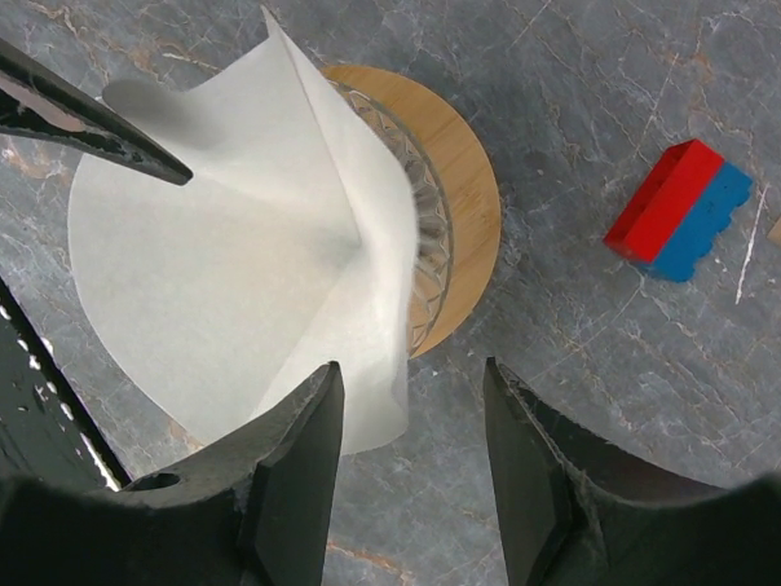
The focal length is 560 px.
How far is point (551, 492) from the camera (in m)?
0.072
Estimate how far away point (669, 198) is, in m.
0.283
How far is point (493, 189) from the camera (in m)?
0.219
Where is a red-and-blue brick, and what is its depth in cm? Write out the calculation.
Pixel: (693, 190)
Edges: (640, 266), (719, 157)
Apparent span = √((719 - 640)² + (266 - 157)²) = 135 px
True span ≈ 6.6 cm
Distance from the camera = focal length × true span / apparent span = 560 × 6.6 / 135 = 27.4 cm
